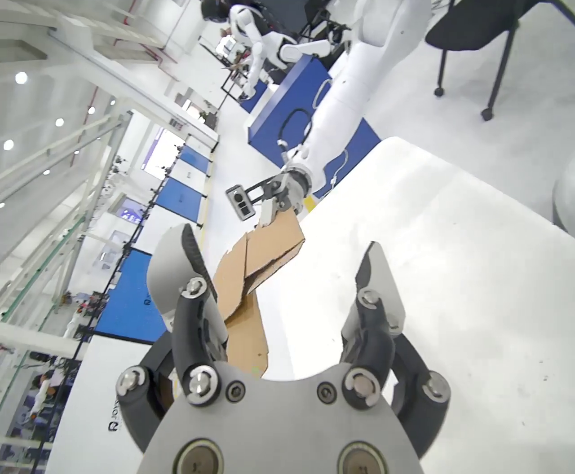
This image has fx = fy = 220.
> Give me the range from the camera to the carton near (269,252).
25cm
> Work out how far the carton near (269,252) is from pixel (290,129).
137cm
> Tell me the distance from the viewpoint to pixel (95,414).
171cm
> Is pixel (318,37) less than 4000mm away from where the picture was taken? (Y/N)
Y
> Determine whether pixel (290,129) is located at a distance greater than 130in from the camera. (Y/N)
N
